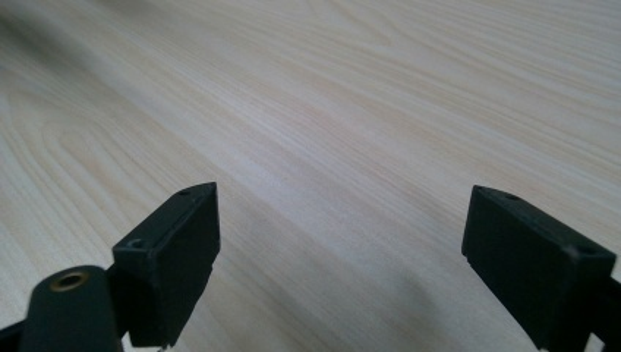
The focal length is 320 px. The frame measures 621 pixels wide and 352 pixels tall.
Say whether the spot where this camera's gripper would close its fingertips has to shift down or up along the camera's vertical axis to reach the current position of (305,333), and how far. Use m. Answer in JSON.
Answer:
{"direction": "down", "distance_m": 0.049}

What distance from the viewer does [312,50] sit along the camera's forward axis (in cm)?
19.7

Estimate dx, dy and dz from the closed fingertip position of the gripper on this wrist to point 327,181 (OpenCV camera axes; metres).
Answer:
(-0.001, -0.004, 0.033)

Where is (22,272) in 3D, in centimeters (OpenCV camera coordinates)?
(-11.2, 3.8, 12.4)

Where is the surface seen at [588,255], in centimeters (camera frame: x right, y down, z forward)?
(5.1, 1.5, 5.8)

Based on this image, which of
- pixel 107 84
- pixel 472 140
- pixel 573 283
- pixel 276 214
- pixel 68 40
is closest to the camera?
pixel 573 283

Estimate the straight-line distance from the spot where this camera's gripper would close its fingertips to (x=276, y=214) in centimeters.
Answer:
3.5

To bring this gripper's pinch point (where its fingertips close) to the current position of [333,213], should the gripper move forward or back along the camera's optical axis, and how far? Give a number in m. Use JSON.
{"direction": "forward", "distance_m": 0.024}

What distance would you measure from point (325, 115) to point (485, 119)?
0.273ft

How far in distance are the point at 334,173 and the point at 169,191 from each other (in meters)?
0.075

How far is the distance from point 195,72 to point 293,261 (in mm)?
128

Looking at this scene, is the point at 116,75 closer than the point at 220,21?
Yes

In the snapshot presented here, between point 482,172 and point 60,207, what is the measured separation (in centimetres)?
19.1

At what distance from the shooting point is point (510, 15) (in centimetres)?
21.7

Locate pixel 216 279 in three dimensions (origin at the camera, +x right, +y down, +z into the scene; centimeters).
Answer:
(-3.6, 4.0, 12.2)

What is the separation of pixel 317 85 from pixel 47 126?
0.144 metres

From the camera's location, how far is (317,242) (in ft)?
0.425

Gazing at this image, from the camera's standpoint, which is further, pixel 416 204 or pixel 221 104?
pixel 221 104

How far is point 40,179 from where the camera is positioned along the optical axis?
14.7cm

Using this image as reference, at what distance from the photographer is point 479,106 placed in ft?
0.559

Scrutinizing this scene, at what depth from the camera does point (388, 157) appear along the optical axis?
15.2cm

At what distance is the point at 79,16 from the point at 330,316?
0.256 m

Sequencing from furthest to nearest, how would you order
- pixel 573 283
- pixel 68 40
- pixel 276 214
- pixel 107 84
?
pixel 68 40
pixel 107 84
pixel 276 214
pixel 573 283

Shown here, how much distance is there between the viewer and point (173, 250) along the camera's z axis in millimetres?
66

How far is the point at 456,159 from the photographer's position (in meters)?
0.151

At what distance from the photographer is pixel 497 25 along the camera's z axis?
21.1 cm
